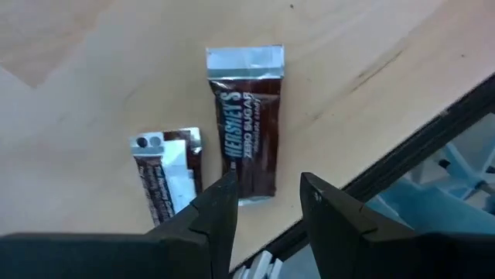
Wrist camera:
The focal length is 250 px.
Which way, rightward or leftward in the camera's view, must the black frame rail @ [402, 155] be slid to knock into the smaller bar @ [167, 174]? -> Leftward.
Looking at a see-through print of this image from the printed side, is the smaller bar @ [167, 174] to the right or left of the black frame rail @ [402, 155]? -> Left.
